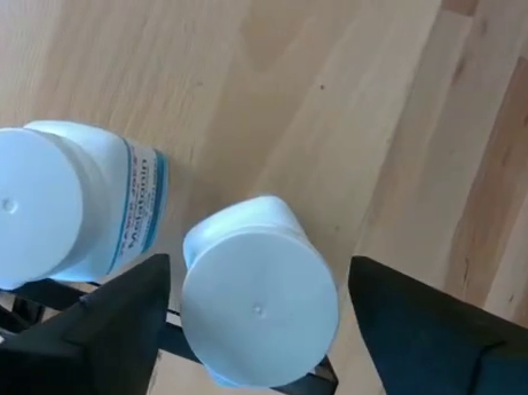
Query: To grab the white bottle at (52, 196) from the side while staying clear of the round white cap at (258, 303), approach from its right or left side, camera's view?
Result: left
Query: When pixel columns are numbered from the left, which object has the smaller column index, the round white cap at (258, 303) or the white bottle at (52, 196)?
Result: the white bottle
